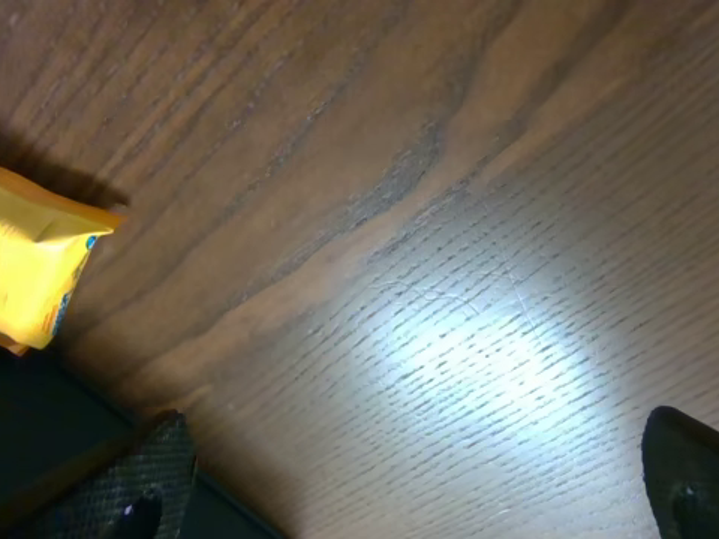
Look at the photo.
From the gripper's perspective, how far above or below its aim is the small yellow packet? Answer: Target offset 1.7cm up.
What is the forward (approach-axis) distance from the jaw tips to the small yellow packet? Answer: 7.2cm along the approach axis.
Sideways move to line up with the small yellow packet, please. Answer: It comes to 12.7cm to the left.
